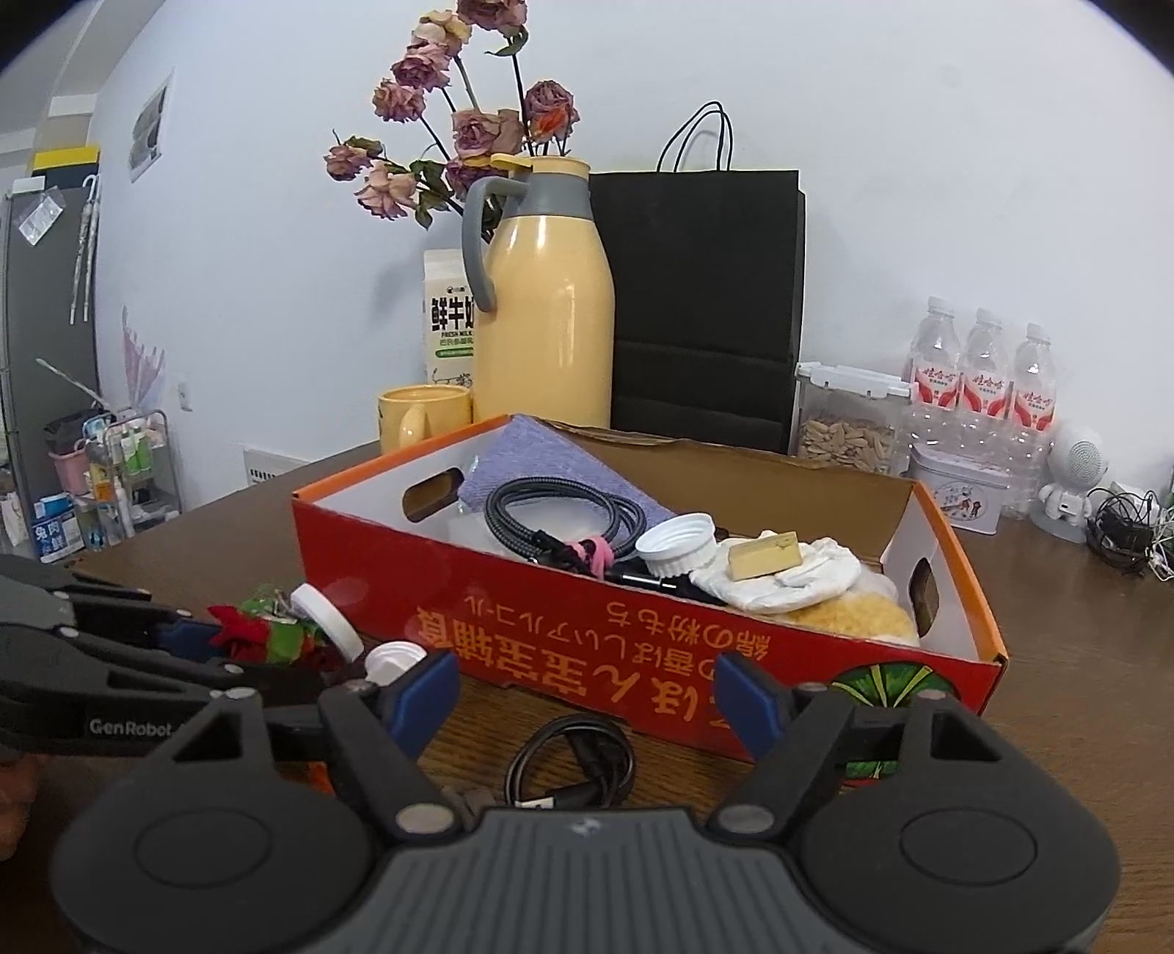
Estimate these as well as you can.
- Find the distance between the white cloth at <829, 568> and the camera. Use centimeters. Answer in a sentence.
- The z-distance from the camera to the white cloth at <829, 568> is 21.9 centimeters.
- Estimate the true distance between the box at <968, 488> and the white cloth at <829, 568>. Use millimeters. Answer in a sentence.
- In the real scene, the box at <968, 488> and the white cloth at <829, 568> are separated by 352 millimeters, point to point.
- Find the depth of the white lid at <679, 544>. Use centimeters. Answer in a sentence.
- From where the picture was taken, the white lid at <679, 544> is about 25.8 centimeters away.
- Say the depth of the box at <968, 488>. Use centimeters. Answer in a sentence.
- The estimated depth of the box at <968, 488> from the camera is 43.9 centimeters.
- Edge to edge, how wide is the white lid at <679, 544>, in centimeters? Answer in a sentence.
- The span of the white lid at <679, 544> from edge to edge is 3.8 centimeters.
